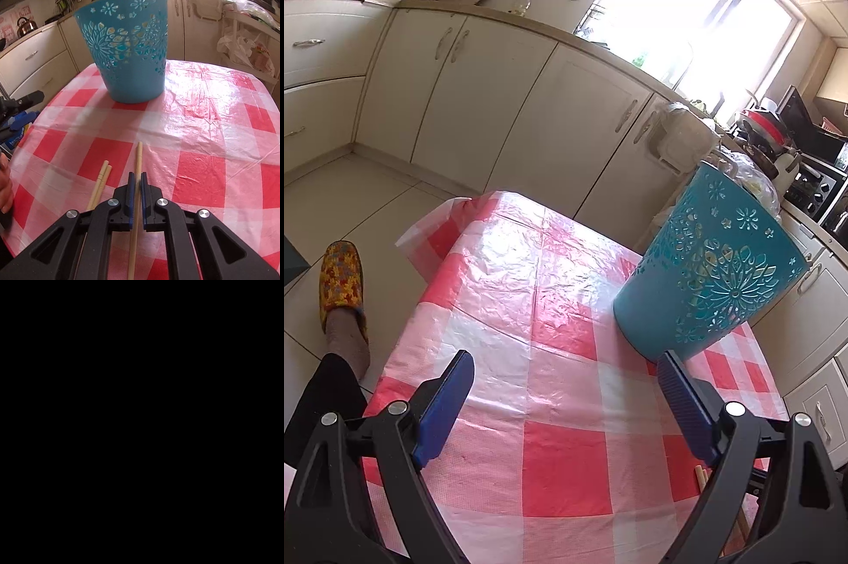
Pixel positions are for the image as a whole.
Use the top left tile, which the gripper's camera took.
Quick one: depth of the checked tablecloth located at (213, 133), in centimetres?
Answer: 15.0 centimetres
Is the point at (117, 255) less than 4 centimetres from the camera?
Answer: no
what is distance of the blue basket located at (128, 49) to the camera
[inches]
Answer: 5.0 inches
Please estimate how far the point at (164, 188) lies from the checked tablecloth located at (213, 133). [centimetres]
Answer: 9.4 centimetres
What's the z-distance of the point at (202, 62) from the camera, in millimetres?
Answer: 743 millimetres
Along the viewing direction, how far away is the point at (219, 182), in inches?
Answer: 4.5 inches
